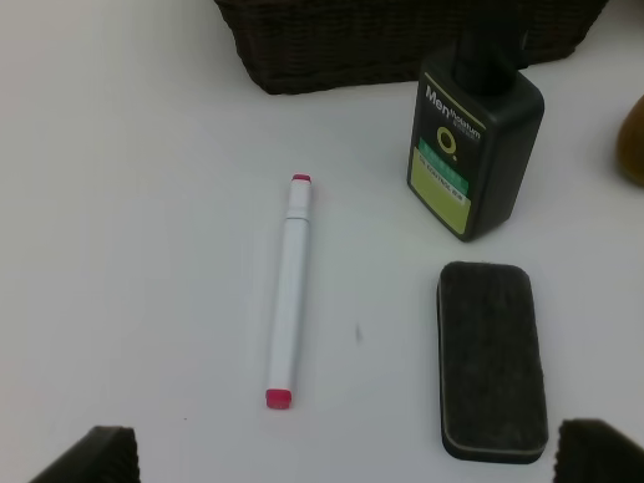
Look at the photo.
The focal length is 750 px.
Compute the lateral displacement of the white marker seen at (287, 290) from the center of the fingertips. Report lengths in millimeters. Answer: left by 23 mm
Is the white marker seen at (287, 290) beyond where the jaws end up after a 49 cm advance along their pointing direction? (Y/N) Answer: N
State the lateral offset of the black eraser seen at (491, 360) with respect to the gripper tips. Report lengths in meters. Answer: right by 0.082 m
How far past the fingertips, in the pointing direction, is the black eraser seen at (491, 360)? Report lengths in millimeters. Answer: 230 mm
